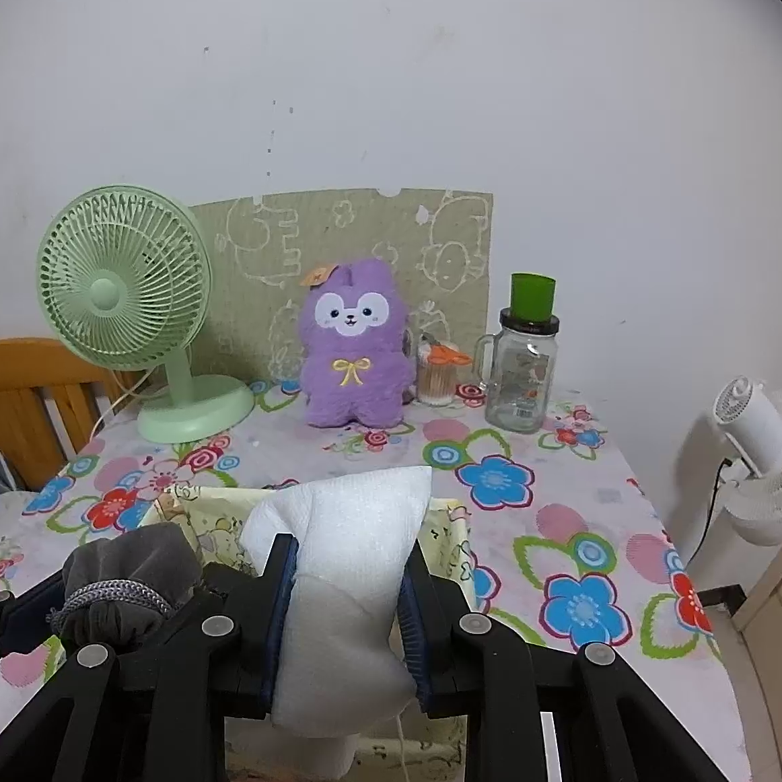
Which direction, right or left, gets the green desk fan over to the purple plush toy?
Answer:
right
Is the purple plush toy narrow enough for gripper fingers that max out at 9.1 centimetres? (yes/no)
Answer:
no
